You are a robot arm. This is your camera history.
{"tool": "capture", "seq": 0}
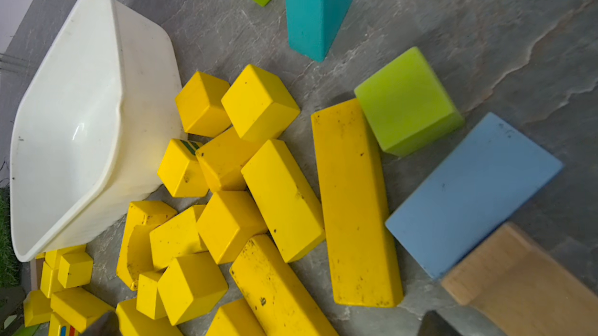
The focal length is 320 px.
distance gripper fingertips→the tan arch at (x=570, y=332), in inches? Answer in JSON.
{"value_in": 4.0}

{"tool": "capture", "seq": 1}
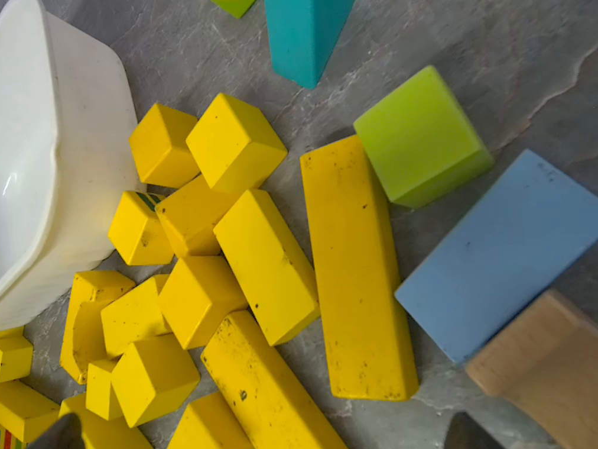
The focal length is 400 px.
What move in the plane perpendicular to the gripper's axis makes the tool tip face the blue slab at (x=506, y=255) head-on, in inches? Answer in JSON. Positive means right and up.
{"right_in": 2.9, "up_in": 0.9}

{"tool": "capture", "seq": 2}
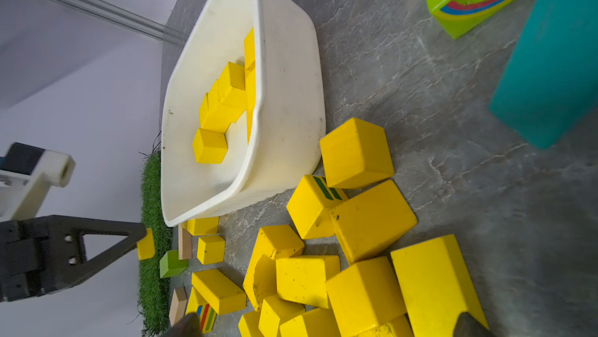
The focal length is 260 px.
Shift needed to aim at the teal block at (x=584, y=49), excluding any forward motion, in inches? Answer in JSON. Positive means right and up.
{"right_in": 3.1, "up_in": 3.4}

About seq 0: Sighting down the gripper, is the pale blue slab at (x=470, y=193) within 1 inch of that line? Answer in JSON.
{"value": false}

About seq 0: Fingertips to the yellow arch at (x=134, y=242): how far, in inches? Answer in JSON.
{"value_in": 7.7}

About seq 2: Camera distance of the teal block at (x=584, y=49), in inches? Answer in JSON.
{"value_in": 3.1}

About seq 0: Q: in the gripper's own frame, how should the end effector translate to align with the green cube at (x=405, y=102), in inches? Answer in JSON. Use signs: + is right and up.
{"right_in": 2.2, "up_in": 1.8}

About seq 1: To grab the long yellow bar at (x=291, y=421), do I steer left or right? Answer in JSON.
{"value": "right"}

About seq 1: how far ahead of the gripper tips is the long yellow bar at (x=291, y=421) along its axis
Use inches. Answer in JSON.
{"value_in": 1.9}

